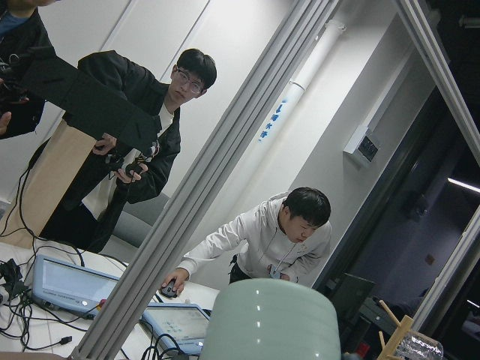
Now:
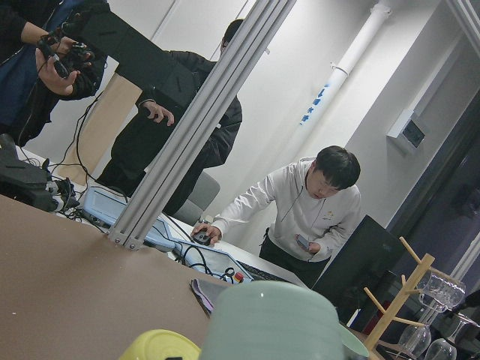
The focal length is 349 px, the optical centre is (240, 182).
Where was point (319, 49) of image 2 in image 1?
hidden
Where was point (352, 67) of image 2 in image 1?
[309, 82]
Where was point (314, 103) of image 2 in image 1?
[272, 118]
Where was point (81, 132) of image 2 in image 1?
[24, 191]
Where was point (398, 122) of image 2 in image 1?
[354, 138]
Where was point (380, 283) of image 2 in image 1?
[354, 331]
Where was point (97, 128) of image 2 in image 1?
[44, 185]
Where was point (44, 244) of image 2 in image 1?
out of view
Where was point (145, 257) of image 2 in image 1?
out of view
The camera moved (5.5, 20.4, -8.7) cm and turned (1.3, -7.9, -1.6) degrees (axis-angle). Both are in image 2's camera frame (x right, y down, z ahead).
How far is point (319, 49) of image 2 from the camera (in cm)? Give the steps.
Match in image 1: hidden, so can't triangulate
Depth by eye ≈ 280.6 cm
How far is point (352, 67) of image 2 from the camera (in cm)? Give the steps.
Match in image 1: (309, 82)
Lens distortion: small
With the camera's turn undone = (309, 82) rotated by (-1.3, 7.9, 1.6) degrees = (363, 90)
Shift in y = 90 − 67 = 23 px
Pixels from centre = 90 − 182 = -92 px
Depth = (focal length × move down − pixels from centre × move ahead) / shift = (349 × 20.4 − (-92) × (-8.7)) / 23 = (7119.6 − 800.4) / 23 = 6319.2 / 23 = 274.7 cm
